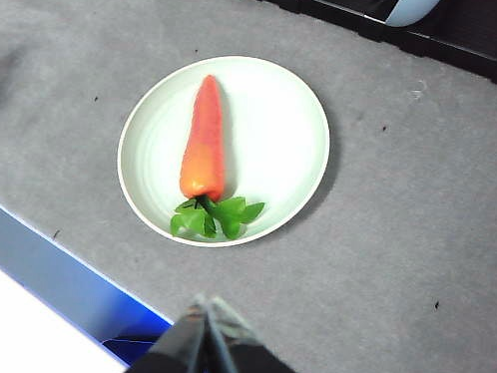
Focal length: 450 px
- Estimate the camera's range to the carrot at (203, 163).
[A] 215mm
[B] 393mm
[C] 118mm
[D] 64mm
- B
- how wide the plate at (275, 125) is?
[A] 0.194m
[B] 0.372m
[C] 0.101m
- A
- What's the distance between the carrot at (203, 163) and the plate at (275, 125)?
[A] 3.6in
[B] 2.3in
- A
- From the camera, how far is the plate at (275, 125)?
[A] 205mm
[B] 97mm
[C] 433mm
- C
